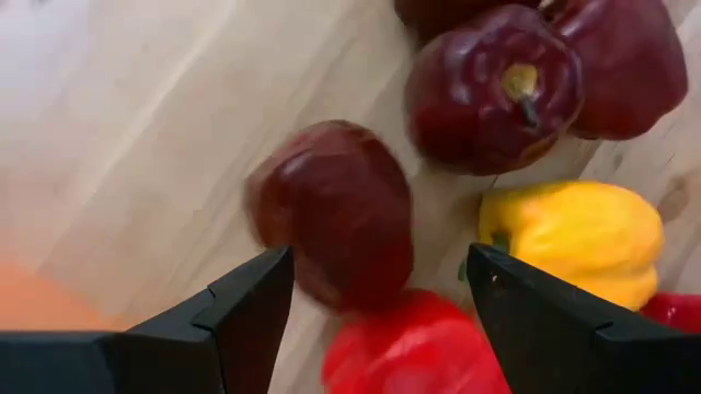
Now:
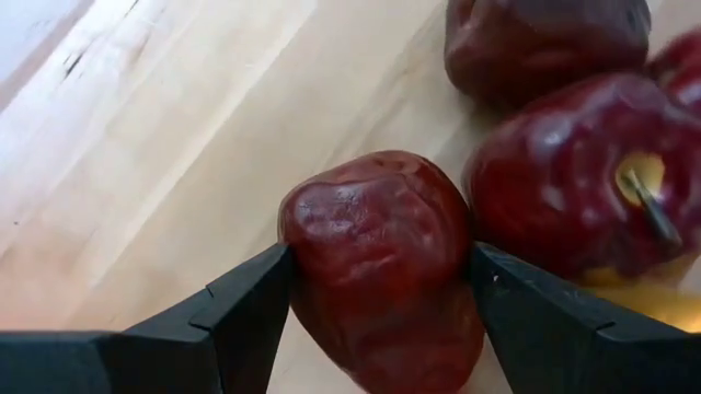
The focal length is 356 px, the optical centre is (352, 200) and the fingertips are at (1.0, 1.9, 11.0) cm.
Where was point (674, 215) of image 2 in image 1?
[541, 108]
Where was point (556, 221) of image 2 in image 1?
[462, 113]
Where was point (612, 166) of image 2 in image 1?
[501, 71]
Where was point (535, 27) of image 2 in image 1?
out of view
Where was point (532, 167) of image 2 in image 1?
[447, 72]
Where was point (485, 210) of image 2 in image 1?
[416, 110]
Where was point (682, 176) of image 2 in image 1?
[550, 82]
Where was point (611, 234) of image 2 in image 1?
[500, 123]
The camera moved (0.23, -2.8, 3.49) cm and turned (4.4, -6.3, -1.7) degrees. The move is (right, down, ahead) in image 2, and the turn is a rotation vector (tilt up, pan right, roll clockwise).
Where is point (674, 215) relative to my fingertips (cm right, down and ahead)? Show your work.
In image 1: (541, 108)
Lens distortion: small
Without the rotation = (541, 108) rotated by (-4.4, 6.3, 1.7) degrees = (593, 138)
Parallax in x = 593 − 674 = -81 px
Pixels from centre = 593 − 352 = 241 px
Depth = (focal length × move right − pixels from centre × move ahead) / parallax = (356 × 0.23 − 241 × 3.49) / (-81) = (81.88 − 841.09) / (-81) = -759.21 / (-81) = 9.4 cm
Right of the camera = (x − centre x) × depth / focal length = (674 − 352) × 9.4 / 356 = 8.5 cm
Down from the camera = (y − centre y) × depth / focal length = (215 − 200) × 9.4 / 356 = 0.4 cm
From the fingertips = (right, down, depth) − fingertips = (8.5, 0.4, 9.4) − (1.0, 1.9, 11.0) = (7.5, -1.5, -1.6) cm
Would closing now pinch that exact spot? no
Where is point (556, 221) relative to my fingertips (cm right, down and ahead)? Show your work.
In image 1: (462, 113)
Lens distortion: small
Without the rotation = (462, 113) rotated by (-4.4, 6.3, 1.7) degrees = (507, 142)
Parallax in y = 142 − 221 = -79 px
Pixels from centre = 142 − 200 = -58 px
Depth = (focal length × move down − pixels from centre × move ahead) / parallax = (356 × (-2.8) − (-58) × 3.49) / (-79) = (-996.8 − (-202.42)) / (-79) = -794.38 / (-79) = 10.1 cm
Right of the camera = (x − centre x) × depth / focal length = (556 − 352) × 10.1 / 356 = 5.8 cm
Down from the camera = (y − centre y) × depth / focal length = (221 − 200) × 10.1 / 356 = 0.6 cm
From the fingertips = (right, down, depth) − fingertips = (5.8, 0.6, 10.1) − (1.0, 1.9, 11.0) = (4.8, -1.3, -0.9) cm
Would closing now pinch that exact spot? maybe
